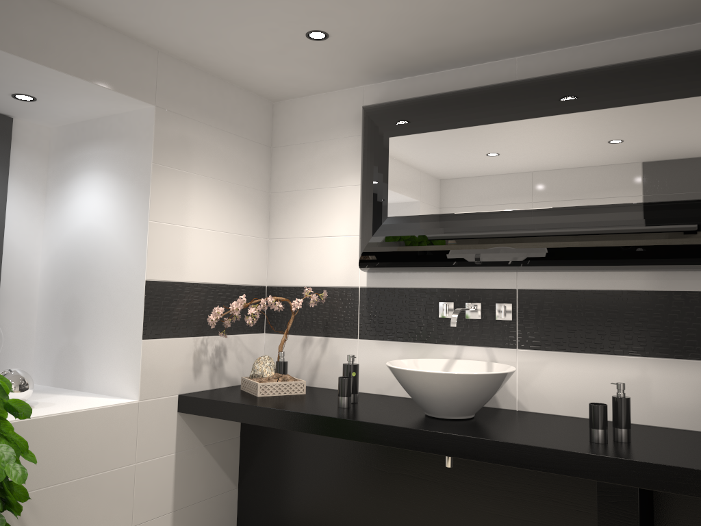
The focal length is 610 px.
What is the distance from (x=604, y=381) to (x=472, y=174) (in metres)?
1.06

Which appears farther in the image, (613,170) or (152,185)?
(152,185)

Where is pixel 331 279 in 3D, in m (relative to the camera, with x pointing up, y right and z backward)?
(-0.20, -0.10, -3.38)

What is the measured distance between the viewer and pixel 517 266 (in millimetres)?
2734

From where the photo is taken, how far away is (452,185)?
109 inches

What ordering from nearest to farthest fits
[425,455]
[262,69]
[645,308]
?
[645,308], [425,455], [262,69]

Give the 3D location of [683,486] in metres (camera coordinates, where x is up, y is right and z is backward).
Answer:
(-0.75, 1.02, -1.86)

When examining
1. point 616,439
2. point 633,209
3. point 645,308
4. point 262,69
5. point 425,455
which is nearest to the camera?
point 616,439

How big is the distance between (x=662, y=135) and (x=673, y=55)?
1.17ft

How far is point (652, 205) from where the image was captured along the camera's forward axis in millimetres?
2347

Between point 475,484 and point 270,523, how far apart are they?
1.19m

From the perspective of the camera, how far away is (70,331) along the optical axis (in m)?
3.11

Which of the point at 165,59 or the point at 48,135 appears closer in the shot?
the point at 165,59

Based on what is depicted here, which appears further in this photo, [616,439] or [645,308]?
[645,308]

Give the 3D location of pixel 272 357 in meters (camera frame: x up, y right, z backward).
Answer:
(-0.67, -0.45, -3.55)

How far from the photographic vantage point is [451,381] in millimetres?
2397

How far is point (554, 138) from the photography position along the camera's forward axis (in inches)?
101

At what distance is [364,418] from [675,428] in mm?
1260

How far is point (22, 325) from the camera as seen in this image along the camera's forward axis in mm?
3208

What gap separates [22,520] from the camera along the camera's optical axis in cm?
232

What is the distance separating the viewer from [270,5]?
2485 mm

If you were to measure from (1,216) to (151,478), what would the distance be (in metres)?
1.52

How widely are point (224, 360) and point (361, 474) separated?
0.95 meters
